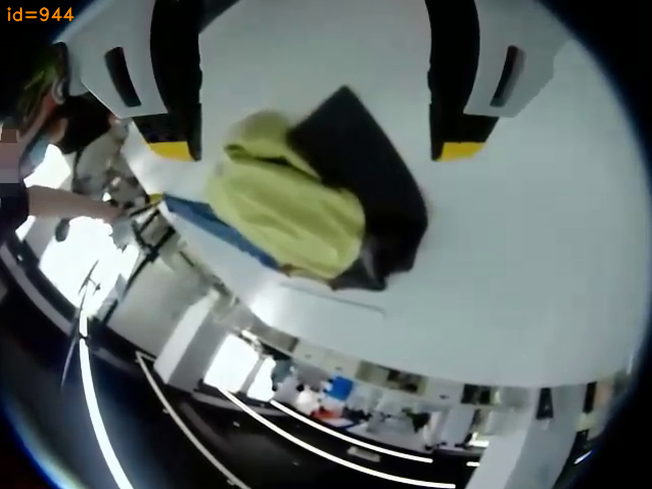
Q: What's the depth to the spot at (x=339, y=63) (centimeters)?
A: About 14.0 cm
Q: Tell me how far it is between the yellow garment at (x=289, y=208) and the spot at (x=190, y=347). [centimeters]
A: About 433.6 cm
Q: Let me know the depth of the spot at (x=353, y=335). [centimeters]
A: About 65.1 cm
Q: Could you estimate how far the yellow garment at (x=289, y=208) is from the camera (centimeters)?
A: About 27.4 cm
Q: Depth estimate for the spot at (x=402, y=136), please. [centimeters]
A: About 17.4 cm
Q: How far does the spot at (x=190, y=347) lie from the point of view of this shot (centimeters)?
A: About 319.5 cm
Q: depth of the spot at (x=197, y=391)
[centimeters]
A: About 345.7 cm
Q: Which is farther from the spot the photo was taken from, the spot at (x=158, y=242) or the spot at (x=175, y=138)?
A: The spot at (x=158, y=242)
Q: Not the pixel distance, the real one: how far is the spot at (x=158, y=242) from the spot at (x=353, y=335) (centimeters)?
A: About 94.3 cm
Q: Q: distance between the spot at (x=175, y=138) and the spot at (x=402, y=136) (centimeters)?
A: About 17.9 cm
